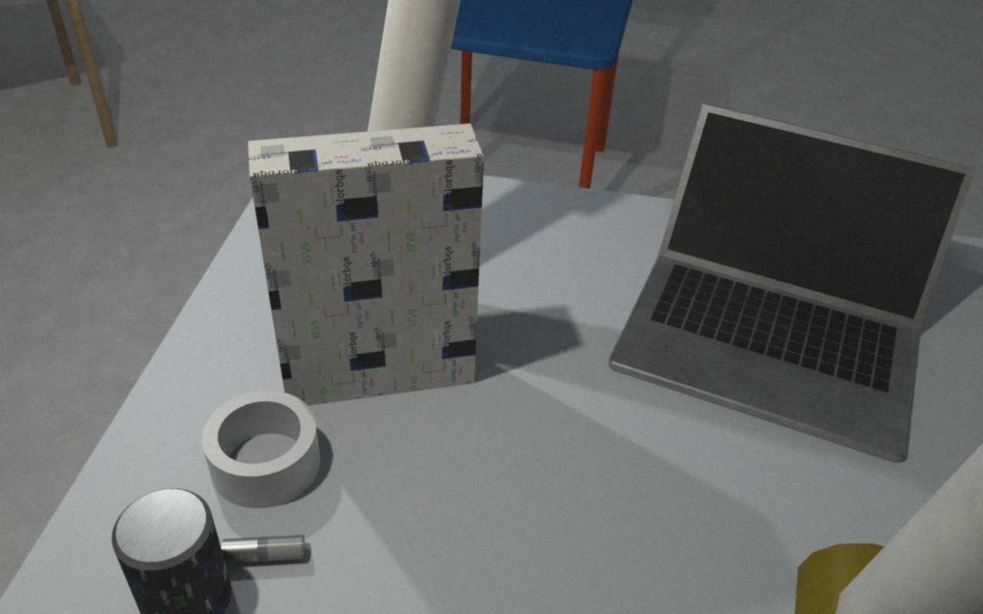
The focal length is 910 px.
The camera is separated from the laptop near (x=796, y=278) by 108.0 centimeters.
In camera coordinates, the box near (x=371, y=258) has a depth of 82.5 centimeters.
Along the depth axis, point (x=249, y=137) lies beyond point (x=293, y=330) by 158.8 centimeters.
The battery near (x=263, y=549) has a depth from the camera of 78.5 centimeters.
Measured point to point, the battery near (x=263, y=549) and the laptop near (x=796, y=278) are 68.0 centimeters apart.
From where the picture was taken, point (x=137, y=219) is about 216.2 centimeters away.
